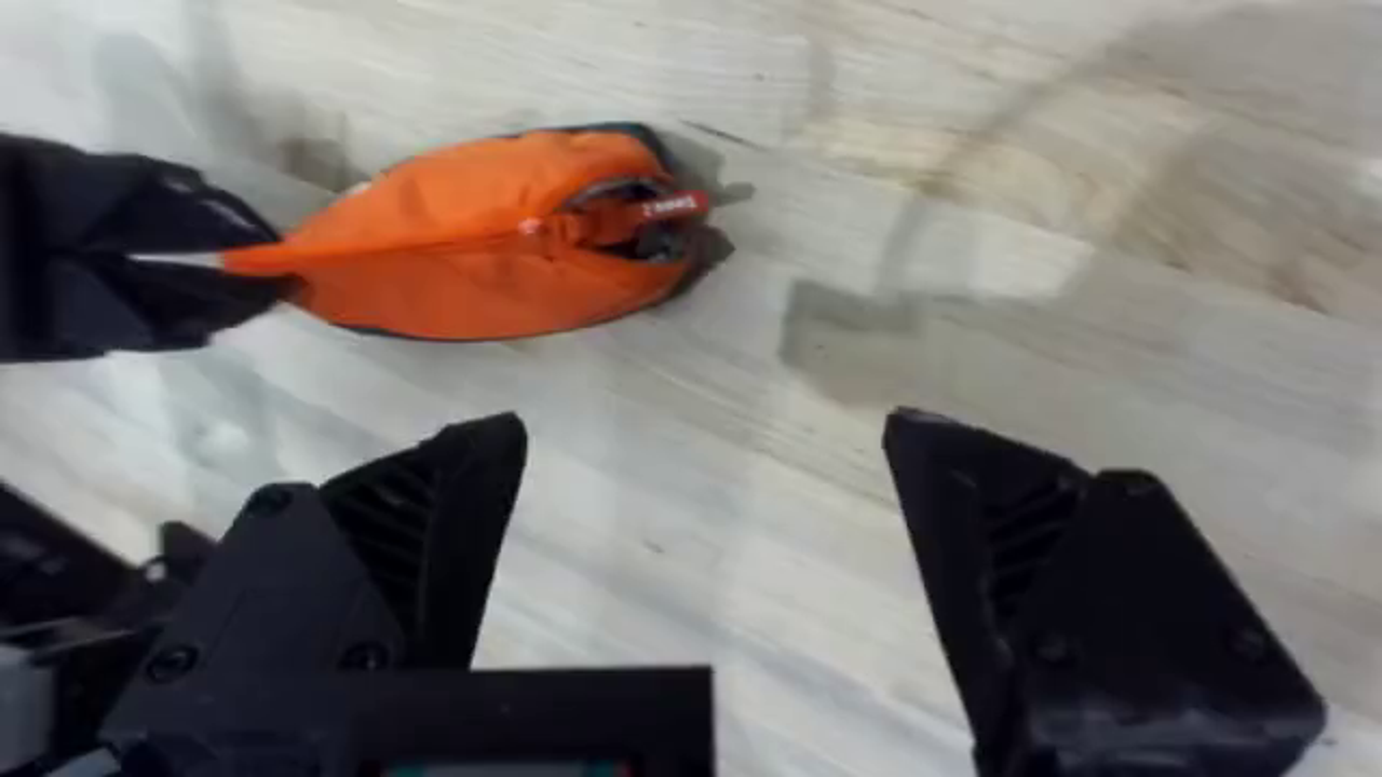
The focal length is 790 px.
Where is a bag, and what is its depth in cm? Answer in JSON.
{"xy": [467, 257], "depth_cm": 31.2}
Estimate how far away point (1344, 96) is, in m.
0.26
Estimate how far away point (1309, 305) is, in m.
0.27
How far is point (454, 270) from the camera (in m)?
0.32
